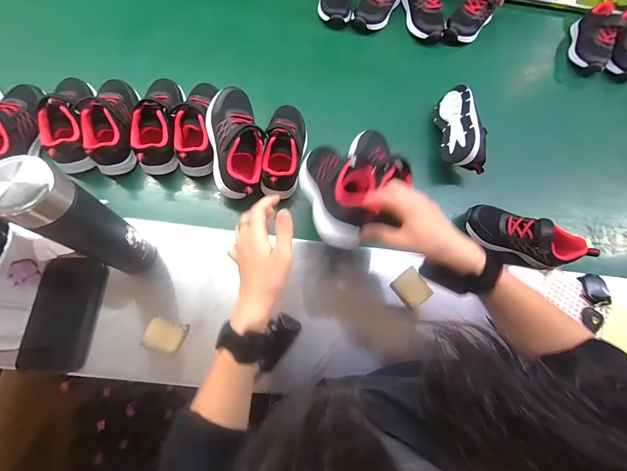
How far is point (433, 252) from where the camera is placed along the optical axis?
0.343 metres

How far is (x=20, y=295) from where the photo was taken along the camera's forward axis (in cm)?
39.6

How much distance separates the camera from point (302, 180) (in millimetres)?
436

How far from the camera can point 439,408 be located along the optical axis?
21.3cm

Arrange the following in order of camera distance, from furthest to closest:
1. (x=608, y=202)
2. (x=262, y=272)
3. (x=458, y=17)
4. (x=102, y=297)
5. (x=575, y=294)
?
(x=458, y=17) → (x=608, y=202) → (x=575, y=294) → (x=102, y=297) → (x=262, y=272)

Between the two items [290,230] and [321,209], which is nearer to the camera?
[290,230]

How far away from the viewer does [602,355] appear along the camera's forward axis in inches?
11.81

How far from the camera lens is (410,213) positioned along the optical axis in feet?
1.158

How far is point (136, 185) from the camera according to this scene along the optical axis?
53.7 cm

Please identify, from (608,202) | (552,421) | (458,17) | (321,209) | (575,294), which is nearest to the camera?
(552,421)

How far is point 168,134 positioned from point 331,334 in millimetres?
476

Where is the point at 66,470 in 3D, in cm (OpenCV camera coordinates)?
(-56.0, 53.4, 64.6)

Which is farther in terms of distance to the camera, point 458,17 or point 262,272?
point 458,17

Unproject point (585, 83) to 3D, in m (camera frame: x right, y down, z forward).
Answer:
(0.654, -0.364, 0.684)

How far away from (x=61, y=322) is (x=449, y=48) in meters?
0.977

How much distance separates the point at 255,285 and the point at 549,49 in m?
0.981

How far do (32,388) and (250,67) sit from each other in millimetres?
876

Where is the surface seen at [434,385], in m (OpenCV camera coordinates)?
(0.100, 0.124, 0.235)

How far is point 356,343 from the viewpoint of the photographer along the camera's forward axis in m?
0.551

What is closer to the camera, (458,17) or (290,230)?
(290,230)

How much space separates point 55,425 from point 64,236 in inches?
25.23

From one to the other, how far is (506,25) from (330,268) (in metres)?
0.806

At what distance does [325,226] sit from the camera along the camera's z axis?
0.370 metres
